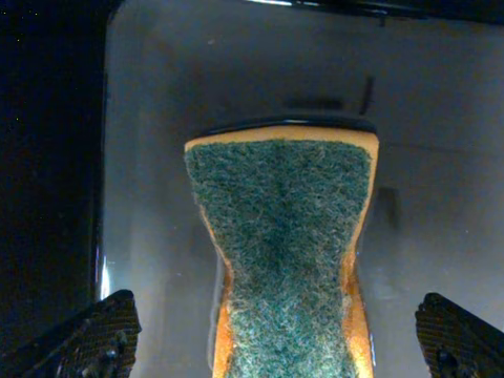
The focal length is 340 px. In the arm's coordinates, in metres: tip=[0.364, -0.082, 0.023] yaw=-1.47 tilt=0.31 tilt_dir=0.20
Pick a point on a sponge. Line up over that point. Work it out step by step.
Sponge: pixel (280, 176)
Spot straight below the gripper: (275, 298)
Error right in the image: about 0.002 m
Error up in the image: about 0.036 m
Image right, in the arm's axes = (cos(yaw), sin(yaw)) = (cos(-1.47), sin(-1.47)) = (0.101, -0.995)
Image up, in the arm's axes = (-sin(yaw), cos(yaw)) = (0.995, 0.101)
Move = error right * image right + error up * image up = 0.002 * (0.101, -0.995) + 0.036 * (0.995, 0.101) = (0.036, 0.002) m
Goal = tip + move = (0.364, -0.082) + (0.036, 0.002) = (0.400, -0.080) m
Length of the move = sqrt(0.036^2 + 0.002^2) = 0.036 m
Lined up already (within 0.02 m)? 0.036 >= 0.02, so no
